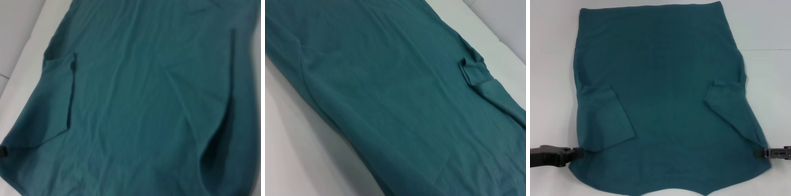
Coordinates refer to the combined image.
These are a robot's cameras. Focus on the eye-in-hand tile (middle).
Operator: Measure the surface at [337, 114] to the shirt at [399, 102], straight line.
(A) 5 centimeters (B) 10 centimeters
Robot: B
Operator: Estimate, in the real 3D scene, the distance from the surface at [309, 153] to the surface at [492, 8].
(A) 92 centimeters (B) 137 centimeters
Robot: A
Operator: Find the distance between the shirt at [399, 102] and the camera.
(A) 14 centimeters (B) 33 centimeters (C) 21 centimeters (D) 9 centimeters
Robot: B
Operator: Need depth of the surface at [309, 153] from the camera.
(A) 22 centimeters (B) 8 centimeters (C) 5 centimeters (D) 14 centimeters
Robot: A
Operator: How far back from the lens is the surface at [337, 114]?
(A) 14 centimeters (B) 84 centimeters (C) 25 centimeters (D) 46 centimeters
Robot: C
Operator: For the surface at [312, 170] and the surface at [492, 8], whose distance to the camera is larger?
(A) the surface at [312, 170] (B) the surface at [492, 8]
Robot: B
